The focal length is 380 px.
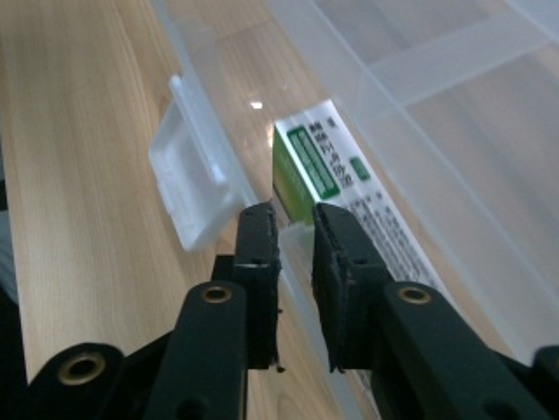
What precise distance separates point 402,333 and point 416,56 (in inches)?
11.84

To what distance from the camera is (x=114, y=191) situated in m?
0.264

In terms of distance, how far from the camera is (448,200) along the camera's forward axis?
0.258 metres

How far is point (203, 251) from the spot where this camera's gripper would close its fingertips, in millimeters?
144

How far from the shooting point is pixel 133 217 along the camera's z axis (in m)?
0.255

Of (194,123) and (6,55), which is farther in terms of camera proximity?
(6,55)

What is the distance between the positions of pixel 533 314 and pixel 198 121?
0.712 ft

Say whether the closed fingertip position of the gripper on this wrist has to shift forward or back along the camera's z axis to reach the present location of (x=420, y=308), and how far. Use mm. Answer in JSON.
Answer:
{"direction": "back", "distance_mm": 45}

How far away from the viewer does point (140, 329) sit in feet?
0.737

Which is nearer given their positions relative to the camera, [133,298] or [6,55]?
[133,298]

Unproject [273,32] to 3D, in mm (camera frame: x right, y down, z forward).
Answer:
(-6, -153, 327)

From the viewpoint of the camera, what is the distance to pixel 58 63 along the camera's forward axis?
1.039ft

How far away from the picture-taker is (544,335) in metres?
0.221

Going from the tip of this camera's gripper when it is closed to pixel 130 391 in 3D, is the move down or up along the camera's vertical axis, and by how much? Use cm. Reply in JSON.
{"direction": "down", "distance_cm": 2.2}

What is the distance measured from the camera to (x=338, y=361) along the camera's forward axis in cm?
8.2

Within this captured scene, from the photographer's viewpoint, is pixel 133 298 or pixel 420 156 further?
pixel 420 156

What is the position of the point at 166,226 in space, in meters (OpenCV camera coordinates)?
(-0.076, 0.011, 0.252)

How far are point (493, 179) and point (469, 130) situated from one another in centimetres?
4.1

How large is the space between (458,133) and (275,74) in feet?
0.479

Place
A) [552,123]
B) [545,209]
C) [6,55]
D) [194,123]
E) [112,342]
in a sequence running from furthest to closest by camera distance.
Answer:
1. [6,55]
2. [552,123]
3. [545,209]
4. [112,342]
5. [194,123]

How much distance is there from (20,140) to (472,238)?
13.15 inches

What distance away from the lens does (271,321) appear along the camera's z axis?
0.271 feet

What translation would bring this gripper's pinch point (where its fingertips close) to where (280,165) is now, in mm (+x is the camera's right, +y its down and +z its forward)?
(-3, -27, 63)

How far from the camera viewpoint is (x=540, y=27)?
0.322 meters

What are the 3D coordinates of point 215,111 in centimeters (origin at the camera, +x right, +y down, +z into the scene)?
(-2.9, -4.5, 17.1)

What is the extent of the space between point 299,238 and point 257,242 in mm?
48

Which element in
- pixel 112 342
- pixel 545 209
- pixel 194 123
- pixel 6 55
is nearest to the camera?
pixel 194 123
